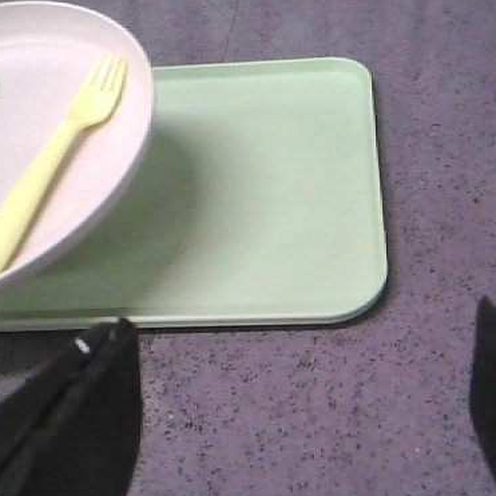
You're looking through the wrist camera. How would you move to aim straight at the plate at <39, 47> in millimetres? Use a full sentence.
The in-plane displacement between the gripper axis and the plate at <39, 47> amounts to 174 mm left and 1 mm up.

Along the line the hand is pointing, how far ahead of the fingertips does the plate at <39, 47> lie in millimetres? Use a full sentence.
Looking down the gripper's axis, the fingertips are behind the plate at <39, 47> by 353 mm.

